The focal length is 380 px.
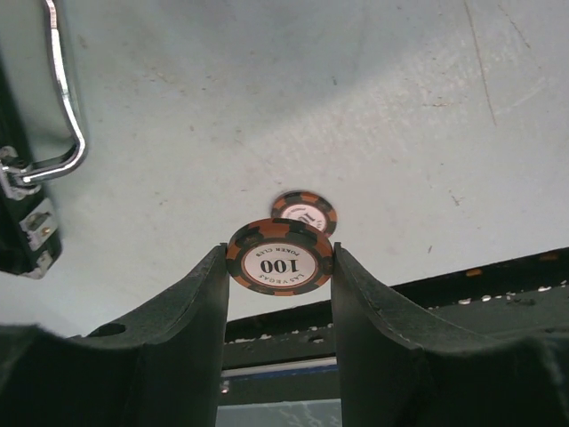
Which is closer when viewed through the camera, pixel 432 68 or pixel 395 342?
pixel 395 342

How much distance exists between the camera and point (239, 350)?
36.0 cm

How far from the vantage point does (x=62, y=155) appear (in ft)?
0.71

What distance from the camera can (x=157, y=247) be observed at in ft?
0.91

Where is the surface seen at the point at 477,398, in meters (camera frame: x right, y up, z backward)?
(0.024, -0.023, -0.047)

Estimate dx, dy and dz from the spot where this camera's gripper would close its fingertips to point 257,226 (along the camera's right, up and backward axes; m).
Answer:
(-0.008, 0.012, 0.013)

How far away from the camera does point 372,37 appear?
157mm

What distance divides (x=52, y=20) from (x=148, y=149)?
0.243ft

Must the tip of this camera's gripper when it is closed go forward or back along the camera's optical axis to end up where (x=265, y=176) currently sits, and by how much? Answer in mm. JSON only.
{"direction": "forward", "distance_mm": 66}

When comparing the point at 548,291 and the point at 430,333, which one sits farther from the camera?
the point at 548,291

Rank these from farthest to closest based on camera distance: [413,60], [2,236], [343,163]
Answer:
[2,236] > [343,163] > [413,60]

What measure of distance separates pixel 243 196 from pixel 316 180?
0.153 feet

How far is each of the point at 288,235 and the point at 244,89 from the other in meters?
0.08

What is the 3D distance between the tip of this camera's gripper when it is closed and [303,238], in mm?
18

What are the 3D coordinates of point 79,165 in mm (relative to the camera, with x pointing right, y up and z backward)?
(-119, 28, -221)

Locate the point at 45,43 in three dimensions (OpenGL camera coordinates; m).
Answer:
(-0.113, 0.081, -0.180)

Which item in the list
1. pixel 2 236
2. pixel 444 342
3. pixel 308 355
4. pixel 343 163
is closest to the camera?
pixel 444 342

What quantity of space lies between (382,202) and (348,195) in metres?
0.02

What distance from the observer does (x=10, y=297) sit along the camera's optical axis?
14.62 inches

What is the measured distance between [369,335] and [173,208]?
7.25 inches

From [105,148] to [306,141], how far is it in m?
0.12

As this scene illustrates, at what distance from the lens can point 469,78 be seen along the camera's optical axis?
16.1 cm

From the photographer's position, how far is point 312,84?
17.4cm

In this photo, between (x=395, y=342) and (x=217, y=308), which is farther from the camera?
(x=217, y=308)

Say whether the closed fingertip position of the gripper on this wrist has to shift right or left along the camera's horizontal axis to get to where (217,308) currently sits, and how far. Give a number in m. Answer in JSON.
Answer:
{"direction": "left", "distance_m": 0.018}

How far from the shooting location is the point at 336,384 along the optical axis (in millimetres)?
365

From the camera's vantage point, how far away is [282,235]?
0.13 m
